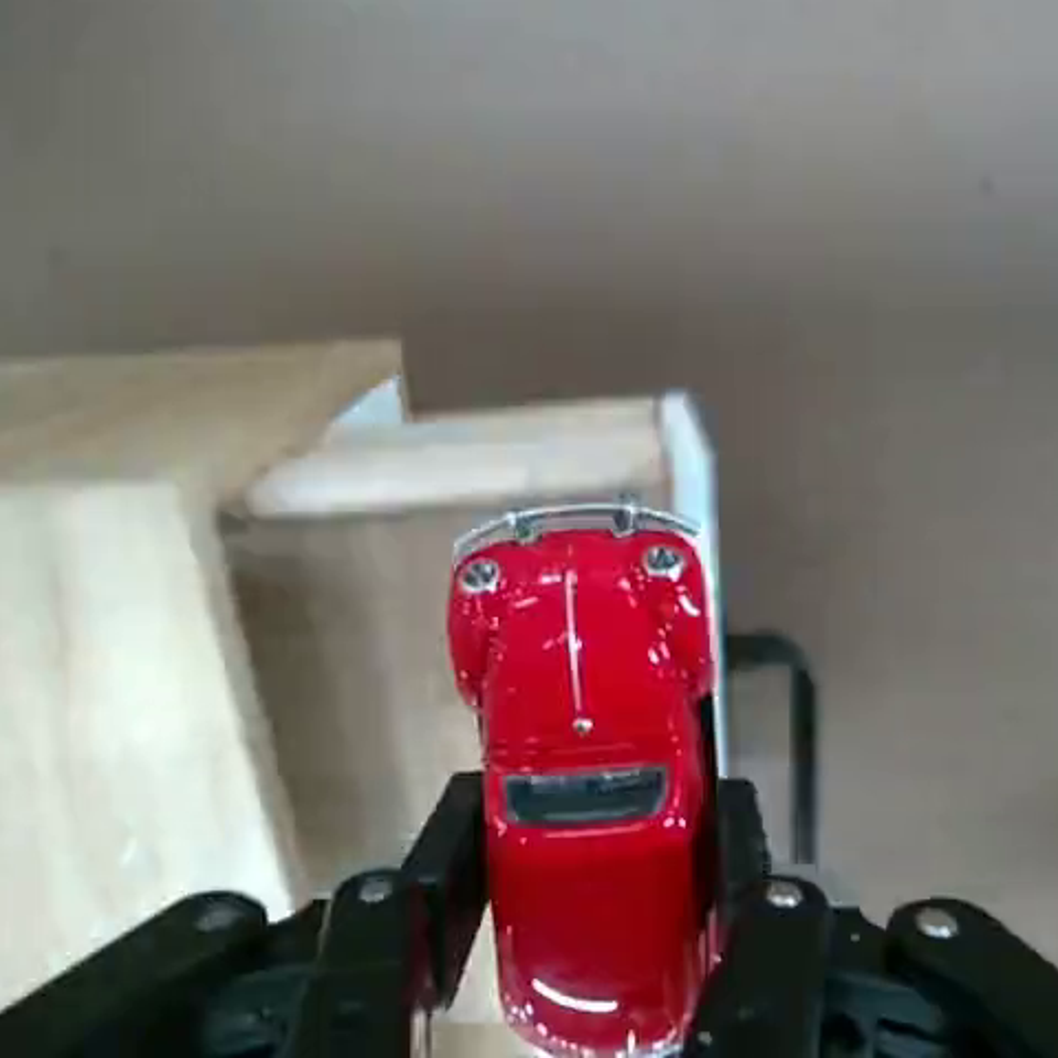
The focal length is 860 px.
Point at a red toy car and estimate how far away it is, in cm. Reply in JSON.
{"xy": [576, 616], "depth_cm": 13.9}
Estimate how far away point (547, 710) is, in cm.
13.1
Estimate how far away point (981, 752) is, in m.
0.48
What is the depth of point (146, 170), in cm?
35.7
